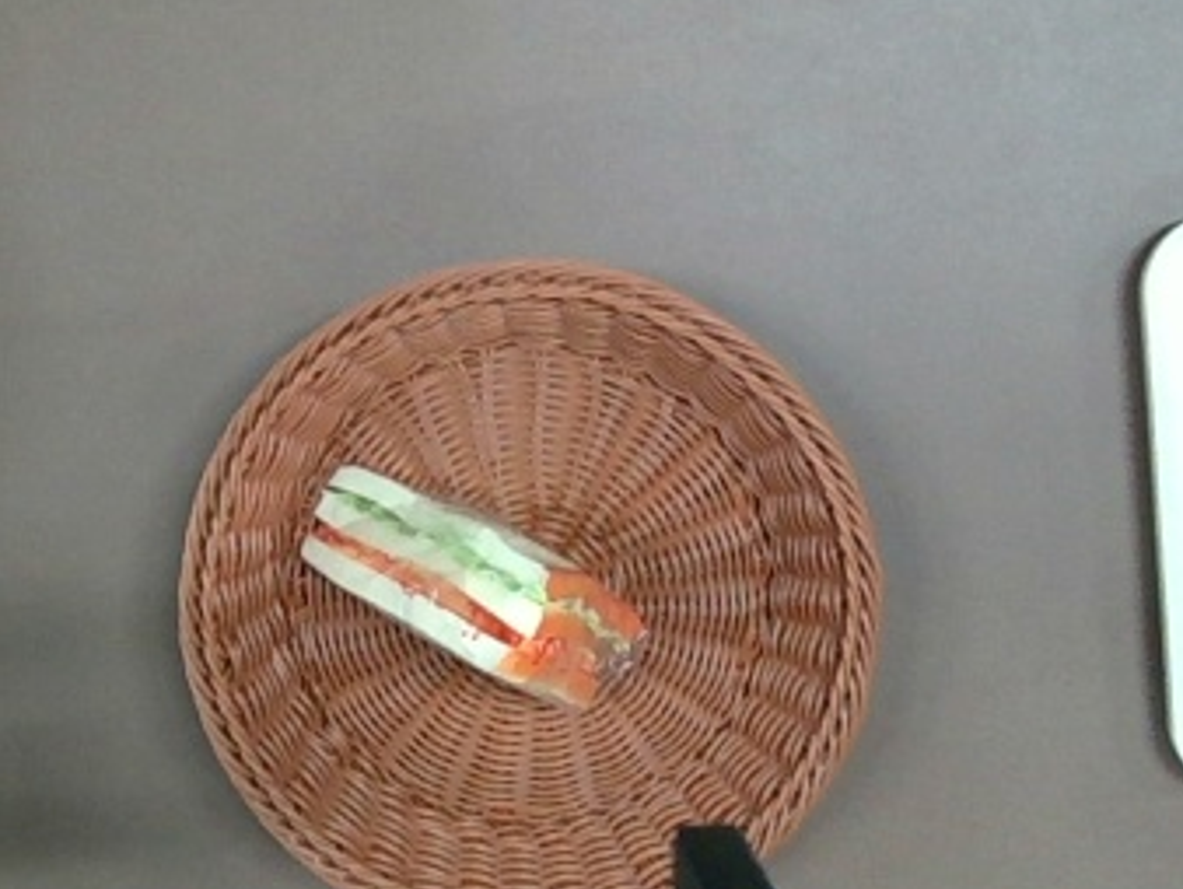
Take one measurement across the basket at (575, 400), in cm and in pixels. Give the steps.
True size ≈ 29.1 cm
Opposite edges: (236, 780), (820, 419)
Size in pixels = √((820 − 236)² + (780 − 419)²) = 687 px
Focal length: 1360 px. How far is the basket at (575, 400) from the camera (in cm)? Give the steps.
Depth = focal length × true size / size in pixels = 1360 × 29.1 / 687 = 57.6 cm
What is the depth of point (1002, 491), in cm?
61.4
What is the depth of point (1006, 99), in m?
0.598
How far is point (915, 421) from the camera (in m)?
0.613
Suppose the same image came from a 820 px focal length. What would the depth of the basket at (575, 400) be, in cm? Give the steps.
Depth = focal length × true size / size in pixels = 820 × 29.1 / 687 = 34.7 cm
